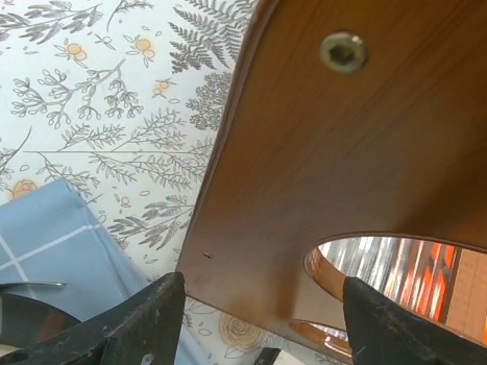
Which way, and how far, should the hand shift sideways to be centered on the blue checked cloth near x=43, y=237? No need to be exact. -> Left 16 centimeters
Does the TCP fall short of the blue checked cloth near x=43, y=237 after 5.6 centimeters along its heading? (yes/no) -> Yes
